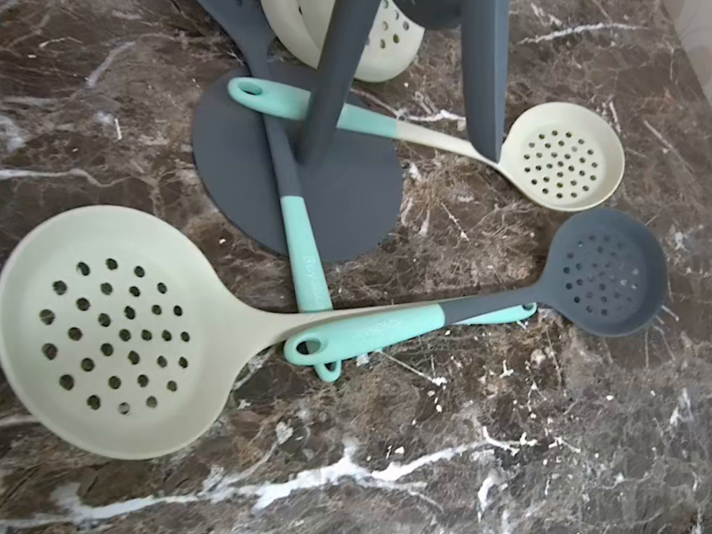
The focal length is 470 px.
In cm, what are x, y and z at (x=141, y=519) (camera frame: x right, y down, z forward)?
(-9.8, 11.1, 22.6)

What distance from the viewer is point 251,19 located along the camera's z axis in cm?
35.0

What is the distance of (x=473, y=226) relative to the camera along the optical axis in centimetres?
36.9

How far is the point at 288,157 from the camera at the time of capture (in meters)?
0.309

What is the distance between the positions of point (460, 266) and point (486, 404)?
97 mm

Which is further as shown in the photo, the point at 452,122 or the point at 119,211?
the point at 452,122

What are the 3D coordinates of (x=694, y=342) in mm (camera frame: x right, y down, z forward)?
(335, 70, 422)

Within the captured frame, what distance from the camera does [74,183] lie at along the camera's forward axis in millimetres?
276

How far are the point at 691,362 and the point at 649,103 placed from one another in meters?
0.308

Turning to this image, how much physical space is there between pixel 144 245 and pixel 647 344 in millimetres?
403

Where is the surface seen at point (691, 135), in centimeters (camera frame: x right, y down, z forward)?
(42.8, -15.7, 56.4)

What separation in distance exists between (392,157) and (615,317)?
21.9cm

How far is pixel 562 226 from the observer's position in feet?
1.219

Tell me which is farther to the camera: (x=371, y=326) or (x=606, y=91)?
(x=606, y=91)

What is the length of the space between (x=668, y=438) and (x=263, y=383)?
34.2 centimetres

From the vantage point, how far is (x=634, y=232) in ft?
1.238

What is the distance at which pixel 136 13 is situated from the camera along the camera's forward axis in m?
0.330

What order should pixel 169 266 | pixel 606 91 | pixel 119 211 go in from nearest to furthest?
pixel 119 211 < pixel 169 266 < pixel 606 91

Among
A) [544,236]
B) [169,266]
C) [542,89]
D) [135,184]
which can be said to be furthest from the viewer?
[542,89]

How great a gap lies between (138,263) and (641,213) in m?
0.460

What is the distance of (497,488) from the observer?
0.292m

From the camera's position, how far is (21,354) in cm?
18.8
